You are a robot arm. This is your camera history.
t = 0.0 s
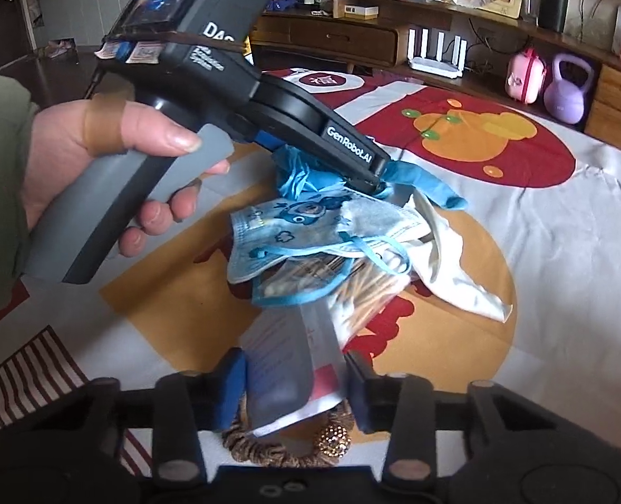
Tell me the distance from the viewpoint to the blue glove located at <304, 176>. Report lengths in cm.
25.6 cm
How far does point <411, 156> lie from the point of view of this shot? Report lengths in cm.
33.4 cm
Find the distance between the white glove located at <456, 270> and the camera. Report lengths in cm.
21.6 cm
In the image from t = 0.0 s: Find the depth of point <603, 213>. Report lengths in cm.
28.4 cm
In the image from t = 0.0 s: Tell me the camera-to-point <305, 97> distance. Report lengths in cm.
16.9 cm
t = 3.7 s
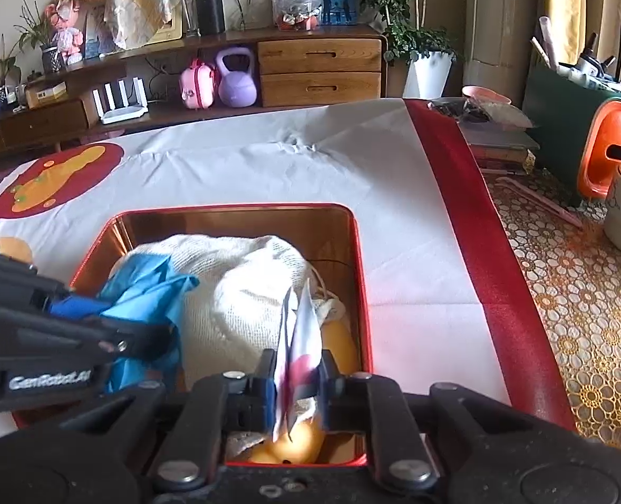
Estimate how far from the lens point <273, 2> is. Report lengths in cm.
158.7 cm
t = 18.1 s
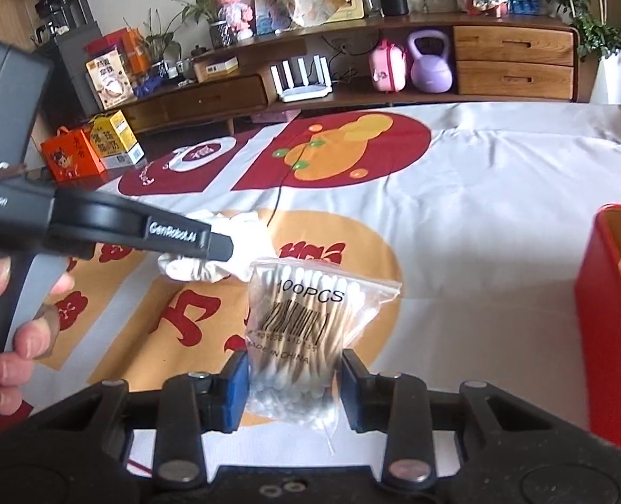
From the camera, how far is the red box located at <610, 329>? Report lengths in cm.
15.8 cm
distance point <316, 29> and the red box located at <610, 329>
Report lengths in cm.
172.2 cm
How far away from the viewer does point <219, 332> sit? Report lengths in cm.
27.4 cm
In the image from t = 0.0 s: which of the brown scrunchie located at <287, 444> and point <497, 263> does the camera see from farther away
Point <497, 263>
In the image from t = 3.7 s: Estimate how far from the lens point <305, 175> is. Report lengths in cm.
44.1 cm
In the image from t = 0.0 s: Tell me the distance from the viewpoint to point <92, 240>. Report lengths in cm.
17.3 cm
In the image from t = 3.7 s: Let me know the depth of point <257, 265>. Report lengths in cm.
22.0 cm
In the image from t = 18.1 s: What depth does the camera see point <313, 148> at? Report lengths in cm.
48.2 cm
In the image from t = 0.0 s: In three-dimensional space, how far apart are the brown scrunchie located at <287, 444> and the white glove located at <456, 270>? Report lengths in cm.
13.5 cm
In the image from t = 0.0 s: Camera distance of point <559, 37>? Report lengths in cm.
116.7 cm
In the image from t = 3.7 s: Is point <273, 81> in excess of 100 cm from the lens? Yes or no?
Yes
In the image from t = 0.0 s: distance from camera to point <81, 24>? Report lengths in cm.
289.4 cm
